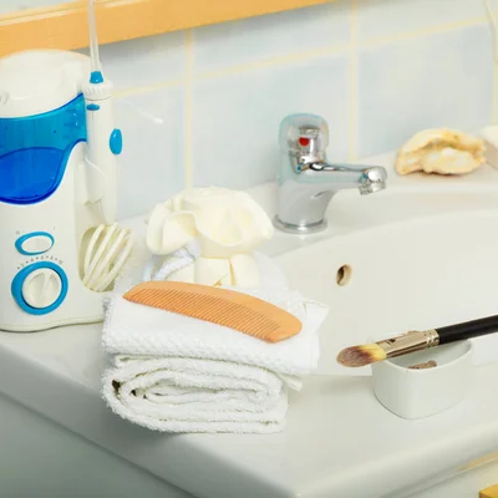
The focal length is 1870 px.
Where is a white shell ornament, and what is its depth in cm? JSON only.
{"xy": [441, 153], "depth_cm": 216.3}
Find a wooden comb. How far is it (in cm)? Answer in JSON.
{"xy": [218, 308], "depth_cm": 159.8}
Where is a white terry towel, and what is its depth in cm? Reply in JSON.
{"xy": [204, 366], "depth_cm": 154.1}
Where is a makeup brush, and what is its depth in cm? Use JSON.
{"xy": [441, 336], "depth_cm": 160.2}
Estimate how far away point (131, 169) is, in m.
1.96
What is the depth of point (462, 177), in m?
2.17
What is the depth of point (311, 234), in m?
1.99
